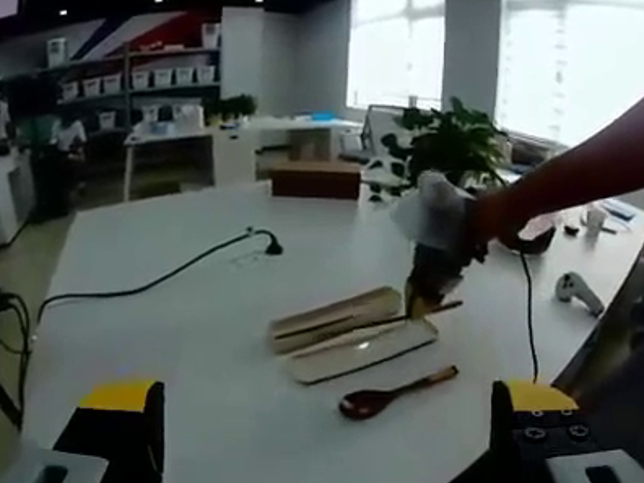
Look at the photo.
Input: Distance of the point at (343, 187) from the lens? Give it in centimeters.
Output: about 113.7 cm
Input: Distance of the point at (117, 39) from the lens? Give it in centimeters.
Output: about 439.4 cm
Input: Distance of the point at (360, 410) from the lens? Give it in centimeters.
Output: about 37.9 cm
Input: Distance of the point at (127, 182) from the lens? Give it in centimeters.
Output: about 302.8 cm
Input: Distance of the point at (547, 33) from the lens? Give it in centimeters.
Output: about 195.7 cm
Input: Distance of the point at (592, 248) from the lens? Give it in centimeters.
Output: about 82.7 cm
